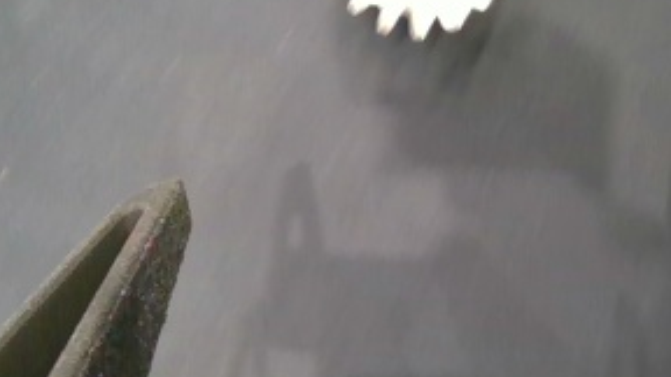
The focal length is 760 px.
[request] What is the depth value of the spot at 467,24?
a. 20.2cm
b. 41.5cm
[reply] a.
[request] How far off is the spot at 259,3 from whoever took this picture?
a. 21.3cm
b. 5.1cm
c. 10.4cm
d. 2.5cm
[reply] a.
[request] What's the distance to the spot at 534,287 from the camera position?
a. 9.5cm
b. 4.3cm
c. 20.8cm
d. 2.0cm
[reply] c.
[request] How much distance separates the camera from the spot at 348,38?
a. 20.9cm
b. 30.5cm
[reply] a.
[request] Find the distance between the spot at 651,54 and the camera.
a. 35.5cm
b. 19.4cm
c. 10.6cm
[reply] b.
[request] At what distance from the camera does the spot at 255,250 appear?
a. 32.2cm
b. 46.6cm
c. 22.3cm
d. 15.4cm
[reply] c.
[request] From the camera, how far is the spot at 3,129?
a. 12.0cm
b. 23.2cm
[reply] b.
